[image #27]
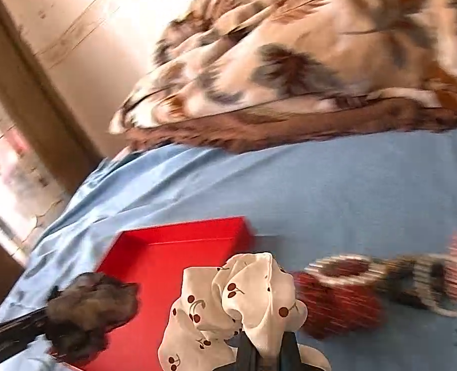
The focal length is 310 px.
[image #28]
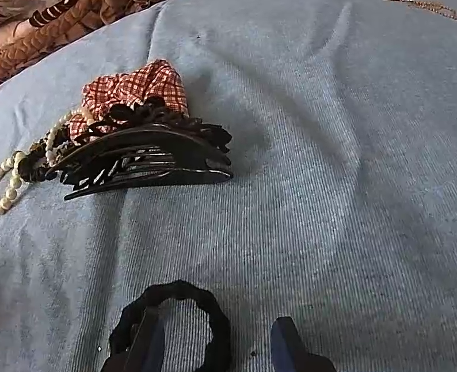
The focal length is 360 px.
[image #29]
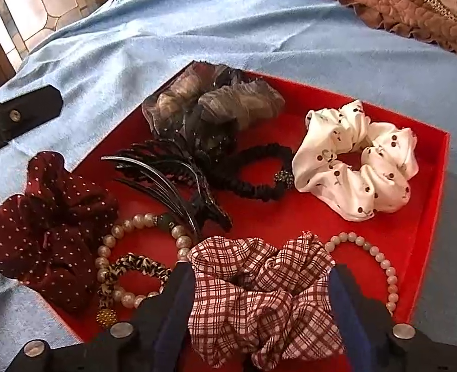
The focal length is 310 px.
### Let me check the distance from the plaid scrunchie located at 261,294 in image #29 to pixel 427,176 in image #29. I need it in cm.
~15.6 cm

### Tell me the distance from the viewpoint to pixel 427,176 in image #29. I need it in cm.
~19.6 cm

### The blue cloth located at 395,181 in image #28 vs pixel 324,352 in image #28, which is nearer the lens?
Pixel 324,352 in image #28

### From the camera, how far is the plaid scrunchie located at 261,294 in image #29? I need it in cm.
~13.8 cm

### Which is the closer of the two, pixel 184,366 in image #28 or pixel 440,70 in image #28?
Pixel 184,366 in image #28

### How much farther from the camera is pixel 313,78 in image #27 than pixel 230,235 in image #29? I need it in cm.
26.1 cm

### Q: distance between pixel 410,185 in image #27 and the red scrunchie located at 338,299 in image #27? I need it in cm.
~20.1 cm

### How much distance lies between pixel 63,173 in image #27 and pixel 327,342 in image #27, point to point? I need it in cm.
~124.2 cm

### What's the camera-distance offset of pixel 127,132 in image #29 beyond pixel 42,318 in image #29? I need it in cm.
~6.3 cm

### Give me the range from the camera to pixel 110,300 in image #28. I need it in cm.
~16.0 cm

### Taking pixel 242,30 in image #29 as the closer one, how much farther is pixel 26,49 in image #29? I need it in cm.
~36.8 cm

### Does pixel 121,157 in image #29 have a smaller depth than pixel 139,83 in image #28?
Yes

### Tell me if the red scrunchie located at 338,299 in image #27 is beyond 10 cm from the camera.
Yes

